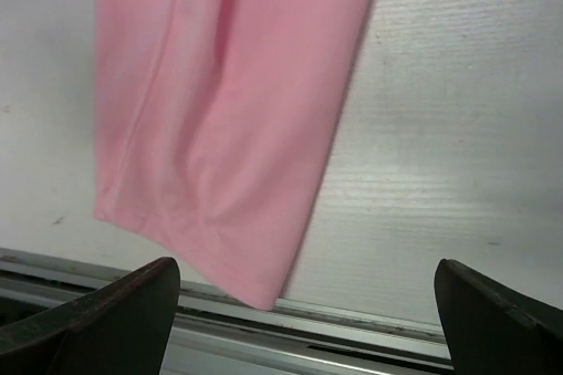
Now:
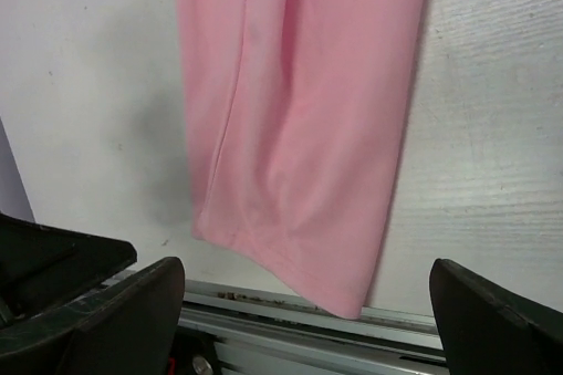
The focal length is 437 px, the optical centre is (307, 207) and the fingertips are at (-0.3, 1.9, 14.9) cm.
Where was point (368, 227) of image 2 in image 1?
[290, 220]
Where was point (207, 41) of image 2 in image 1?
[129, 7]
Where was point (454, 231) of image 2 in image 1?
[374, 230]
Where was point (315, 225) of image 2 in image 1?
[236, 214]
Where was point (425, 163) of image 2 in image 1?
[352, 162]
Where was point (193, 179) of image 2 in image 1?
[98, 156]
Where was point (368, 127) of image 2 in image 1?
[300, 122]
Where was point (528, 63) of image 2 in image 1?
[456, 80]
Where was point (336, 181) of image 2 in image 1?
[262, 172]
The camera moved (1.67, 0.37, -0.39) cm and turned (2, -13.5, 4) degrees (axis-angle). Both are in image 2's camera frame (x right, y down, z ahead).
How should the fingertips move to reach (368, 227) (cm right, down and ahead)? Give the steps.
Match in image 1: (290, 220)
Lens distortion: small
Without the rotation = (290, 220) rotated by (-2, 13.5, -4) degrees = (396, 233)
Disparity in x = 396 - 368 = 28 px
Pixels from centre = 396 - 307 = 89 px
Depth = (focal length · move right - pixels from centre · move ahead) / disparity = (437 · 1.67 - 89 · (-0.39)) / 28 = (729.79 - (-34.71)) / 28 = 764.5 / 28 = 27.3 cm
Right of the camera = (x - centre x) · depth / focal length = (368 - 307) · 27.3 / 437 = 3.8 cm
Down from the camera = (y - centre y) · depth / focal length = (227 - 207) · 27.3 / 437 = 1.2 cm
From the fingertips = (right, down, depth) - fingertips = (3.8, 1.2, 27.3) - (-0.3, 1.9, 14.9) = (4.1, -0.7, 12.4) cm
Between the fingers? no
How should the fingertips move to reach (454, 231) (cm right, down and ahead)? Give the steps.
Match in image 1: (374, 230)
Lens distortion: small
Without the rotation = (374, 230) rotated by (-2, 13.5, -4) degrees = (488, 239)
Disparity in x = 488 - 454 = 34 px
Pixels from centre = 488 - 307 = 181 px
Depth = (focal length · move right - pixels from centre · move ahead) / disparity = (437 · 1.67 - 181 · (-0.39)) / 34 = (729.79 - (-70.59)) / 34 = 800.38 / 34 = 23.5 cm
Right of the camera = (x - centre x) · depth / focal length = (454 - 307) · 23.5 / 437 = 7.9 cm
Down from the camera = (y - centre y) · depth / focal length = (231 - 207) · 23.5 / 437 = 1.3 cm
From the fingertips = (right, down, depth) - fingertips = (7.9, 1.3, 23.5) - (-0.3, 1.9, 14.9) = (8.2, -0.6, 8.6) cm
Between the fingers? no
